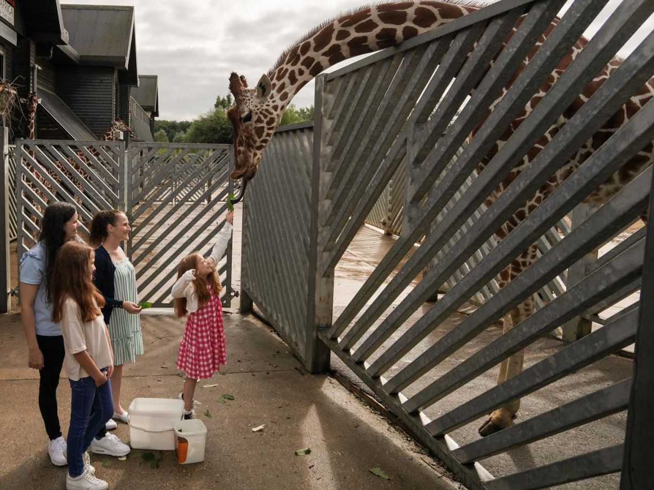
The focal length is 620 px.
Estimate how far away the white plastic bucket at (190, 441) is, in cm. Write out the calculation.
Endpoints: (190, 419), (190, 464)
Physical span ≈ 26.8 cm
Span in pixels = 464 - 419 = 45 px
Depth = focal length * physical span / span in pixels = 620 * 26.8 / 45 = 369.2 cm
